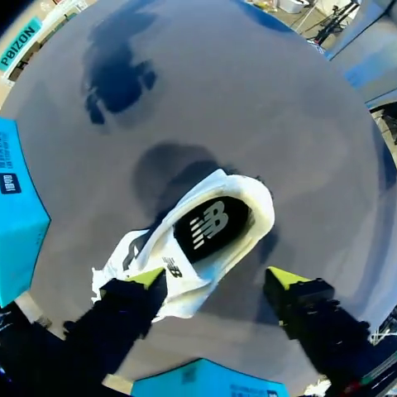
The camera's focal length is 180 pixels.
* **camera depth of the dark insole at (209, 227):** 194 mm.
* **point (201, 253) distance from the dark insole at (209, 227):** 33 mm.
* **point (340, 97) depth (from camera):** 213 mm.
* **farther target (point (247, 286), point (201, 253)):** Point (247, 286).
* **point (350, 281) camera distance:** 231 mm.
